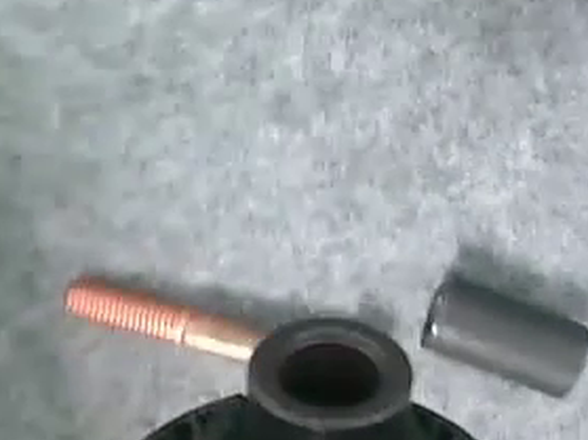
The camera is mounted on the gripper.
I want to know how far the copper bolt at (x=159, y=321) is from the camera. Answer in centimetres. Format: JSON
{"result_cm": 22.2}
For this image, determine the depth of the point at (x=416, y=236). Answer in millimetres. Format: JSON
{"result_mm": 214}
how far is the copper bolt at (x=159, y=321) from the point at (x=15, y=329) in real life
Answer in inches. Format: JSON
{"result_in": 1.6}
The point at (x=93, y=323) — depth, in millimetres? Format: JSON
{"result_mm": 234}
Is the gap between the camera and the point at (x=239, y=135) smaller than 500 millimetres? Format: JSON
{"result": true}
